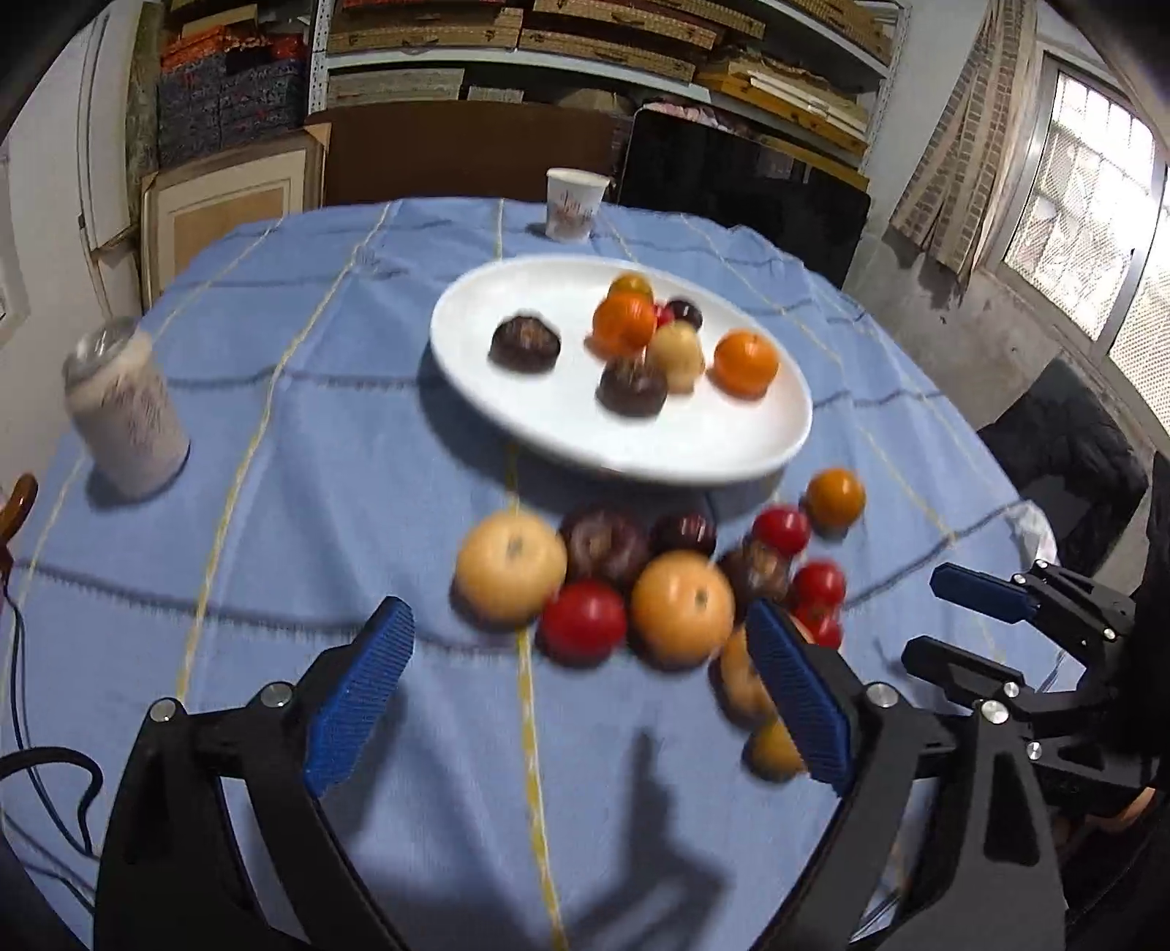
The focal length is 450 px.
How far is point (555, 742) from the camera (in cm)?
14.7
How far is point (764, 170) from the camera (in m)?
1.090
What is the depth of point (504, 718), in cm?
15.0
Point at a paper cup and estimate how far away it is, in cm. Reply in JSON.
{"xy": [575, 193], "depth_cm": 42.5}
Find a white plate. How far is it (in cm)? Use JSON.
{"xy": [708, 437], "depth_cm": 26.7}
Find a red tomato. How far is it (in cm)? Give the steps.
Location: (583, 622)
Edge pixels: (541, 621), (627, 621)
Apparent span = 627 - 541 = 86 px
Actual span ≈ 3.2 cm
Depth = focal length * actual span / apparent span = 450 * 3.2 / 86 = 16.7 cm
